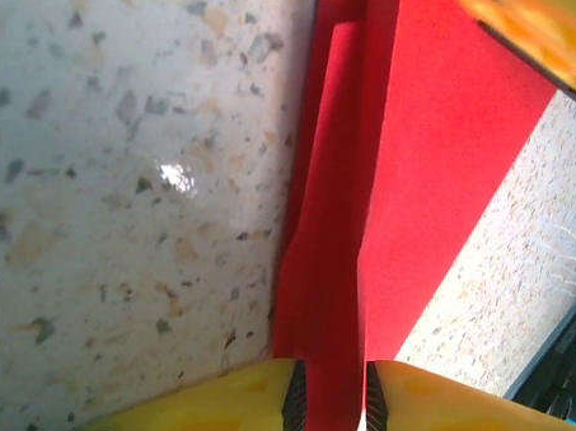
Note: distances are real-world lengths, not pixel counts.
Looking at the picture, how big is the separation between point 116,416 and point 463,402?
0.158 ft

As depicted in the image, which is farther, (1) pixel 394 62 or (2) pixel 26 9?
(1) pixel 394 62

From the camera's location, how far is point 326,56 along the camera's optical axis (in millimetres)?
71

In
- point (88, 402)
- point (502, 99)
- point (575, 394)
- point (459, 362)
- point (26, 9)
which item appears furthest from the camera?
point (575, 394)

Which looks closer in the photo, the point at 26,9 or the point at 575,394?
the point at 26,9

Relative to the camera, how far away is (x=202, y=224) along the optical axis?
0.233 ft

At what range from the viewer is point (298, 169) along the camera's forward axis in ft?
0.261

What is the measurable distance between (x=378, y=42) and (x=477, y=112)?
0.165 ft

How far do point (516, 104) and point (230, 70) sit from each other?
0.086 m

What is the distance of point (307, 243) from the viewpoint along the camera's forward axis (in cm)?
8.4

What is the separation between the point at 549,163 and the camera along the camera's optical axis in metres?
0.181

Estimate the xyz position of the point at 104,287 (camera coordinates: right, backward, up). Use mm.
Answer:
(-23, -64, -9)

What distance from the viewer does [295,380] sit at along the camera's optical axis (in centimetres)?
8.0

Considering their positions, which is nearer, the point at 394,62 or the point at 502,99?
the point at 394,62

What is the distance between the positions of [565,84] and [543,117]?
0.065 meters

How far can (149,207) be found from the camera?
64 mm

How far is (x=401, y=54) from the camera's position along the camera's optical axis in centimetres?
8.6

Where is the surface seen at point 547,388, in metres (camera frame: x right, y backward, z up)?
(0.195, -0.359, -0.130)

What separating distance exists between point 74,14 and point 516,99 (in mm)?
105

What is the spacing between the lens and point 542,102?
12.8 cm

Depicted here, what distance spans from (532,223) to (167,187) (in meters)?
0.174

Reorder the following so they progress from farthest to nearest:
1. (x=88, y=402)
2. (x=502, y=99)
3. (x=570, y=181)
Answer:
(x=570, y=181) → (x=502, y=99) → (x=88, y=402)

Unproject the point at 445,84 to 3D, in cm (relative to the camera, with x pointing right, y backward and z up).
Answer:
(3.3, -9.9, 2.7)
